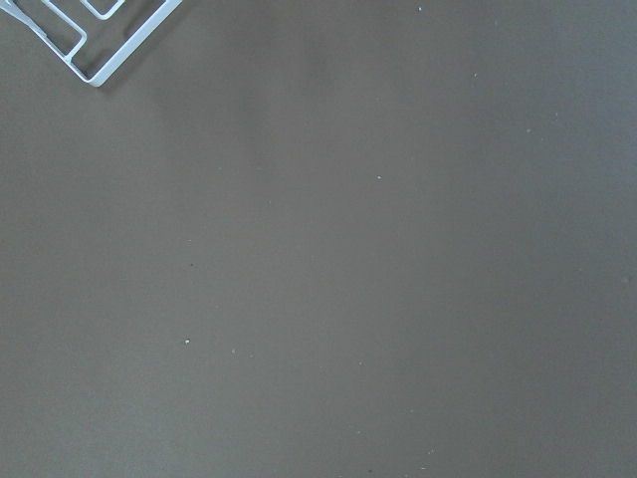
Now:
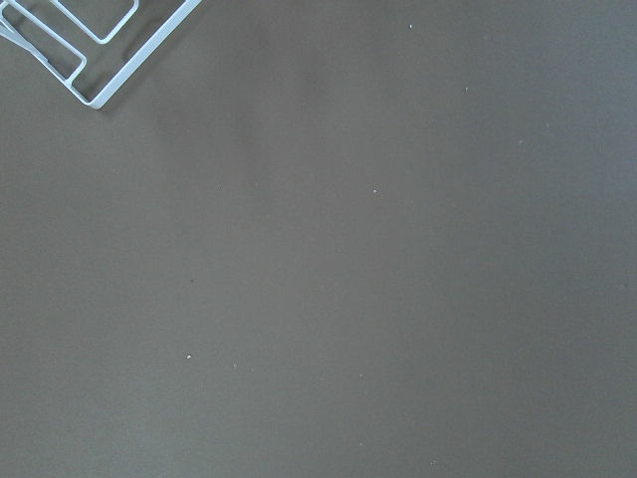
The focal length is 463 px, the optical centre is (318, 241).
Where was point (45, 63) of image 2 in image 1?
[44, 38]
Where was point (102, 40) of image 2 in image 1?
[103, 15]
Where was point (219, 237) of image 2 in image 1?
[220, 221]
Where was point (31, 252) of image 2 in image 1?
[28, 232]
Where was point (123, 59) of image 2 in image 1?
[125, 36]
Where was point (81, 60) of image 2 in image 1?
[81, 36]
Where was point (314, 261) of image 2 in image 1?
[315, 247]
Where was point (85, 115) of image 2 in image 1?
[84, 92]
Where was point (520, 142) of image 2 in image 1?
[527, 131]
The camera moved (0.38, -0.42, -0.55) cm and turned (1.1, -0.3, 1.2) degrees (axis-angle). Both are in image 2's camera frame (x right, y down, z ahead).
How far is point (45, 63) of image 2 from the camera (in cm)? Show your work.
Match in image 1: (44, 38)
Lens distortion: small
With the camera's turn undone = (44, 38) rotated by (-1.1, 0.3, -1.2) degrees = (45, 55)
Disparity in y = 55 - 63 = -8 px, too small to triangulate
Estimated depth: about 36.2 cm
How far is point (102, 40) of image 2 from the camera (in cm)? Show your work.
Match in image 1: (103, 15)
Lens distortion: small
With the camera's turn undone = (103, 15) rotated by (-1.1, 0.3, -1.2) degrees = (103, 31)
Disparity in y = 31 - 40 = -9 px, too small to triangulate
Estimated depth: about 36.4 cm
